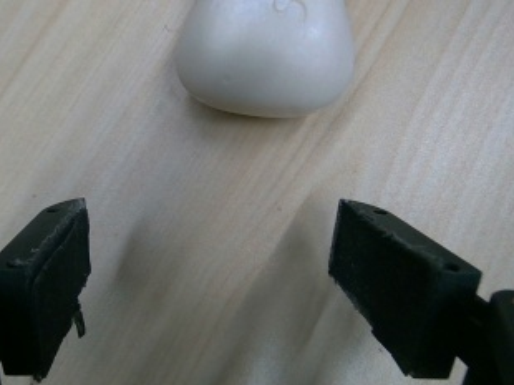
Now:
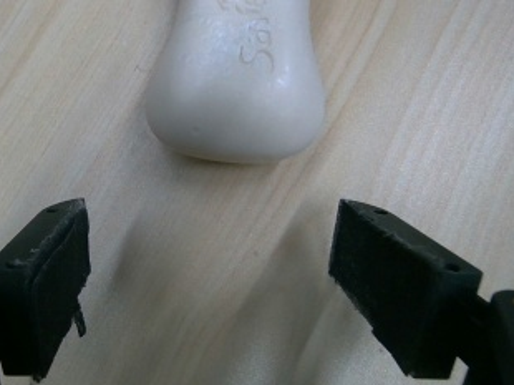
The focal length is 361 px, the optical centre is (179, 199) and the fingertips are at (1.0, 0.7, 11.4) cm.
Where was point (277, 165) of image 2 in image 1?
[304, 121]
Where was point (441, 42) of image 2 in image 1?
[473, 5]
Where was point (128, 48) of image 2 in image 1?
[157, 9]
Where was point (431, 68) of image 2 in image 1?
[462, 31]
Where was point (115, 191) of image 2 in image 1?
[139, 147]
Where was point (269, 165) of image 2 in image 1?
[296, 120]
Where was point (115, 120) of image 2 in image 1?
[143, 77]
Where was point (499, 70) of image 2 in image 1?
out of view
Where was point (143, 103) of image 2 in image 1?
[171, 61]
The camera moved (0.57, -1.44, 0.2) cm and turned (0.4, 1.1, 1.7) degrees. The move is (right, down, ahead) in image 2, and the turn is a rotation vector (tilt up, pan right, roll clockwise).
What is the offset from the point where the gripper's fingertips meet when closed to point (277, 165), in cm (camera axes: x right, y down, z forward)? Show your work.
Match in image 1: (304, 121)
Lens distortion: small
Without the rotation = (304, 121) rotated by (-0.4, -1.1, -1.7) degrees = (294, 121)
Disparity in y = 121 - 165 = -44 px
Pixels from centre = 121 - 199 = -78 px
Depth = (focal length * move down - pixels from centre * move ahead) / disparity = (361 * (-1.44) - (-78) * 0.2) / (-44) = (-519.84 - (-15.6)) / (-44) = -504.24 / (-44) = 11.5 cm
Right of the camera = (x - centre x) * depth / focal length = (277 - 179) * 11.5 / 361 = 3.1 cm
Down from the camera = (y - centre y) * depth / focal length = (165 - 199) * 11.5 / 361 = -1.1 cm
Offset = (right, down, depth) - fingertips = (3.1, -1.1, 11.5) - (1.0, 0.7, 11.4) = (2.1, -1.8, 0.1) cm
Between the fingers? maybe
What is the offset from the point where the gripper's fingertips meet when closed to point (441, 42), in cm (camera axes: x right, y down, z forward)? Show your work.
Match in image 1: (473, 5)
Lens distortion: small
Without the rotation = (473, 5) rotated by (-0.4, -1.1, -1.7) degrees = (455, 3)
Disparity in y = 3 - 42 = -39 px
Pixels from centre = 3 - 199 = -196 px
Depth = (focal length * move down - pixels from centre * move ahead) / disparity = (361 * (-1.44) - (-196) * 0.2) / (-39) = (-519.84 - (-39.2)) / (-39) = -480.64 / (-39) = 12.3 cm
Right of the camera = (x - centre x) * depth / focal length = (441 - 179) * 12.3 / 361 = 8.9 cm
Down from the camera = (y - centre y) * depth / focal length = (42 - 199) * 12.3 / 361 = -5.3 cm
Offset = (right, down, depth) - fingertips = (8.9, -5.3, 12.3) - (1.0, 0.7, 11.4) = (7.9, -6.0, 0.9) cm
Between the fingers? no
